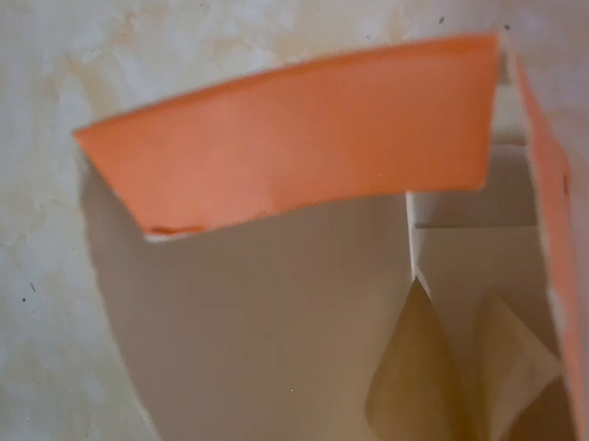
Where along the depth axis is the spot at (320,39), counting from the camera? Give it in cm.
18.7 cm.
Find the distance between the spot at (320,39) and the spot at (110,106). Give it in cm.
11.1 cm.
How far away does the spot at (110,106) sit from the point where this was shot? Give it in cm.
25.5 cm.
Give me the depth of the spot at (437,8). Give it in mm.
160 mm.
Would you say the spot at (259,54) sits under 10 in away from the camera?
Yes.
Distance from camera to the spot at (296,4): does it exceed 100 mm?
Yes.
